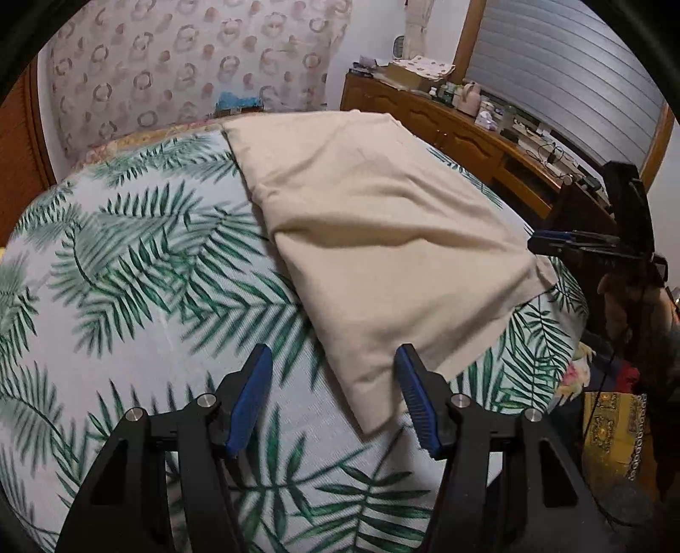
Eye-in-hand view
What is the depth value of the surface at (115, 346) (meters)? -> 0.110 m.
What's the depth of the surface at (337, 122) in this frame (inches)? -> 11.4 in.
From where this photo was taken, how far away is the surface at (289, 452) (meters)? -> 0.100 m.
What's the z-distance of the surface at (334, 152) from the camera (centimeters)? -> 23.3 cm.
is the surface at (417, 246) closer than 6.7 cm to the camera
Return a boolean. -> False
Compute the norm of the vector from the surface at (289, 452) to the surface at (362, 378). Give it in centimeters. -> 4.8 cm.
